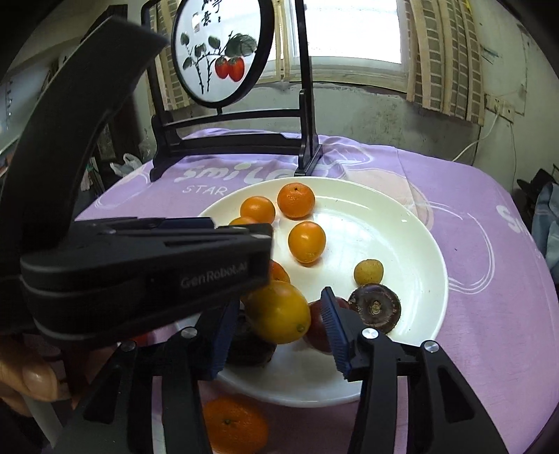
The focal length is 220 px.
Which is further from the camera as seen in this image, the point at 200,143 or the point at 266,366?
the point at 200,143

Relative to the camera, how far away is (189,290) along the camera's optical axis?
5.6 centimetres

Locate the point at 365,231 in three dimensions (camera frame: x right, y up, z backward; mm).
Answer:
(95, 8, -229)

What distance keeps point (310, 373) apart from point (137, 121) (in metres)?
1.745

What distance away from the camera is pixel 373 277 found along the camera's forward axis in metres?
0.163

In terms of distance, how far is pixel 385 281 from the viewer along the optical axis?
17.8 centimetres

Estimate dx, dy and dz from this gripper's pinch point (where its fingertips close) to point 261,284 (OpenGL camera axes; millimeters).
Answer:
(-9, 19, 48)

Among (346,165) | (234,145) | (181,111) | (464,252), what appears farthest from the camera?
(181,111)

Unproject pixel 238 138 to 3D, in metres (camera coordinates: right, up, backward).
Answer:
(-0.082, 0.192, -0.379)

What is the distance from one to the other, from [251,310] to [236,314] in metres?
0.012

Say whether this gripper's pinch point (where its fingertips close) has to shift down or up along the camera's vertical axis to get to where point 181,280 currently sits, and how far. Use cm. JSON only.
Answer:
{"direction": "up", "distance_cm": 2.5}

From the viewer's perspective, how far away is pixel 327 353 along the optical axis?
0.137 meters

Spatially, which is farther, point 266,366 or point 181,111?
point 181,111

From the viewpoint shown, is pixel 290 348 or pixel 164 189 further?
pixel 164 189

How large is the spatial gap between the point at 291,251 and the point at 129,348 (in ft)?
0.532

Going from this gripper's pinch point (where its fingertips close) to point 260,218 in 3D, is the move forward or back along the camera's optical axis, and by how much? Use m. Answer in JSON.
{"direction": "forward", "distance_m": 0.099}

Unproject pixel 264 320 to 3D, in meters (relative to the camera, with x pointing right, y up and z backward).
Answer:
(-0.009, -0.044, -0.110)

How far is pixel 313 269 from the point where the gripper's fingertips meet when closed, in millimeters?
78

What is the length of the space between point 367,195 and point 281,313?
7.81 inches

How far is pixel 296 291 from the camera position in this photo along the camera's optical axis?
0.119 m

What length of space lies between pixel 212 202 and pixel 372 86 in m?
0.837

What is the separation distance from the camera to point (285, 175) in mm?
346

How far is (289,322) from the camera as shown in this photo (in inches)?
4.25

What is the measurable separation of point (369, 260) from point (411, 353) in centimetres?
11.2

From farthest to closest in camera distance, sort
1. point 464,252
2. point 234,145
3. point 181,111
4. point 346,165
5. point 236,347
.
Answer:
point 181,111, point 234,145, point 346,165, point 464,252, point 236,347

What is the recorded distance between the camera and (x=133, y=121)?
1106 millimetres

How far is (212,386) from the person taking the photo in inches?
5.07
